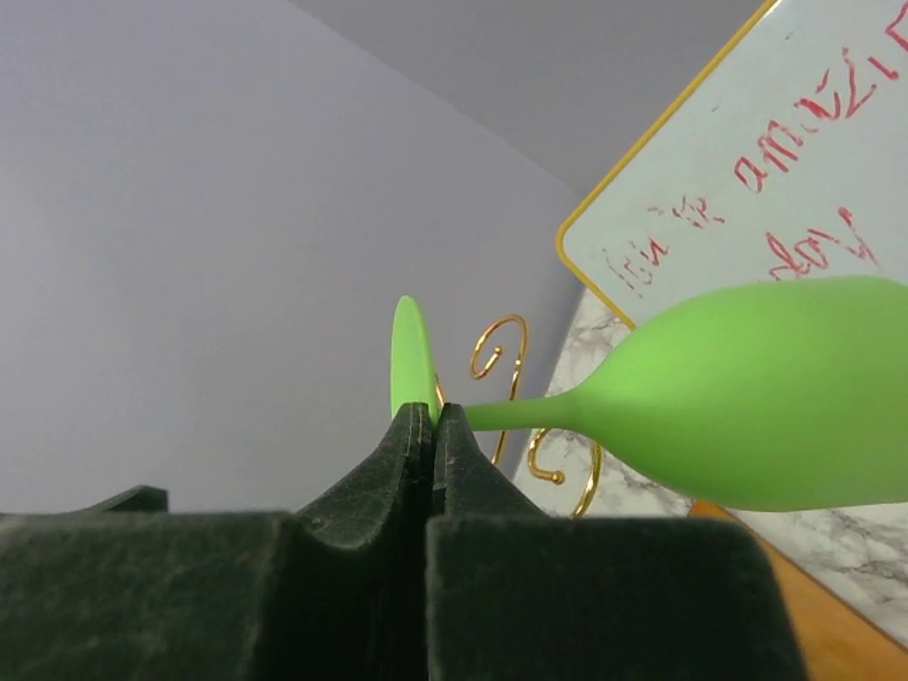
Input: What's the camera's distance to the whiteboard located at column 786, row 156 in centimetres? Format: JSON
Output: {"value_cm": 42.0}
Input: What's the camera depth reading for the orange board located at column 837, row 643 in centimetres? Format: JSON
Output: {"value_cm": 39.7}
